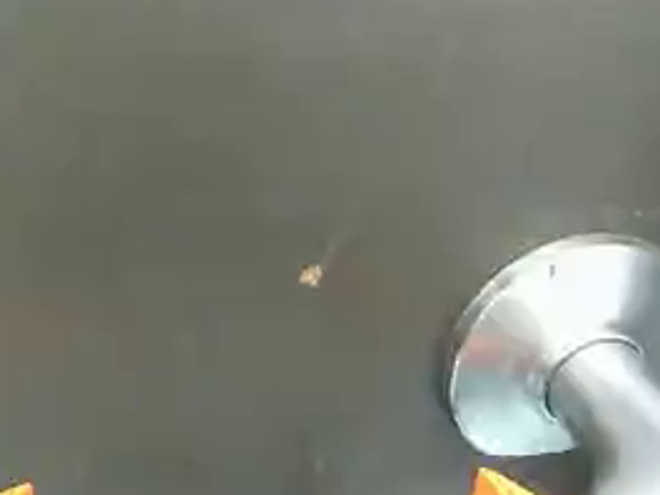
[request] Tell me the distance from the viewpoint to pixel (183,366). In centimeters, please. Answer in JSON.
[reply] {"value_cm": 18.9}
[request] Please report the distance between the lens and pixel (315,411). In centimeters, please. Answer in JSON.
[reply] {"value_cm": 20.7}
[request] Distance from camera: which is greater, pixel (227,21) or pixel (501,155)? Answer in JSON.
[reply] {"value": "pixel (501,155)"}
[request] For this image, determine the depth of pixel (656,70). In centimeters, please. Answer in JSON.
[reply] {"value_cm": 19.5}
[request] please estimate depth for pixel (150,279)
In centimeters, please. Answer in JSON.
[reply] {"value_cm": 17.8}
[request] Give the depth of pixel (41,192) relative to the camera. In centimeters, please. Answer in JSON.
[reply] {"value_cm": 16.2}
